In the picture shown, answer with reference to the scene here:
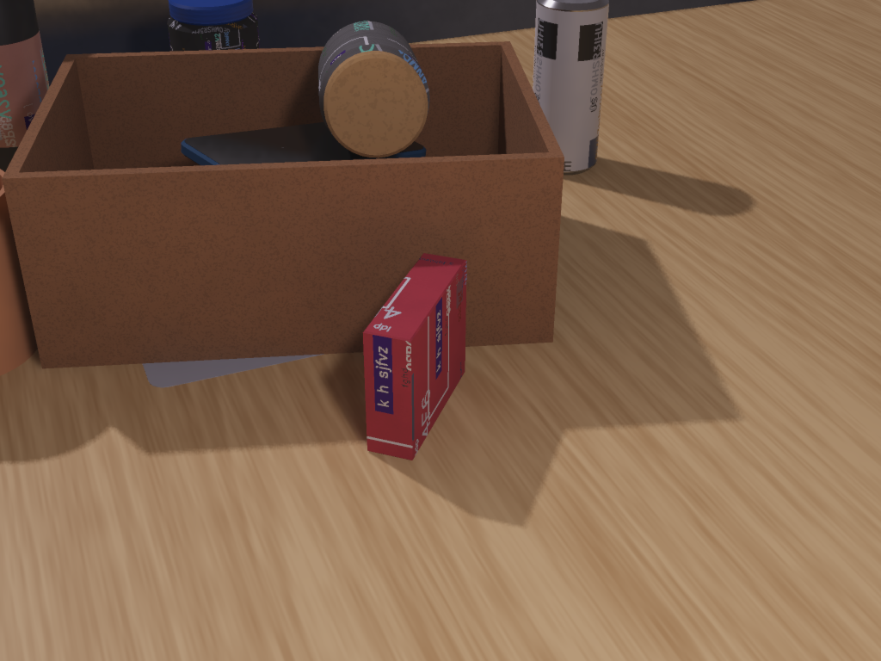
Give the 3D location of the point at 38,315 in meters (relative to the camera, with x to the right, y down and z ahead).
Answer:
(-0.227, -0.008, 0.663)

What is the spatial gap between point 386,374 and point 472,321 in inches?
4.74

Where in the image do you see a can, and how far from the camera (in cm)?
(571, 75), 86.7 cm

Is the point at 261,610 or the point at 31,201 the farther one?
the point at 31,201

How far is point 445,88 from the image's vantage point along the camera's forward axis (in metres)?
0.82

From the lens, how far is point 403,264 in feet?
2.20

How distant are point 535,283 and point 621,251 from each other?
0.469ft

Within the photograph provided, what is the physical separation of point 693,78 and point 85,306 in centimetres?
65.6

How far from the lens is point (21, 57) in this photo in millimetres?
831

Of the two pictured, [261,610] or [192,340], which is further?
[192,340]

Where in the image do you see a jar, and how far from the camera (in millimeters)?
(372, 89), 676 millimeters

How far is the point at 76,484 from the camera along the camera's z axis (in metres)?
0.59

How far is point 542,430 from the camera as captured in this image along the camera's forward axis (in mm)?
633

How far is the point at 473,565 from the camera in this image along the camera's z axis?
1.784 feet

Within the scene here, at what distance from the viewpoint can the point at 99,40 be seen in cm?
121.6

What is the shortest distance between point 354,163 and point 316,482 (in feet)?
0.57

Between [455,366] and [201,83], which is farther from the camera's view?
[201,83]

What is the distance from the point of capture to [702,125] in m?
1.00

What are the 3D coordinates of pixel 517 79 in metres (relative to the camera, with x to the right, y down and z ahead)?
(0.049, -0.160, 0.748)
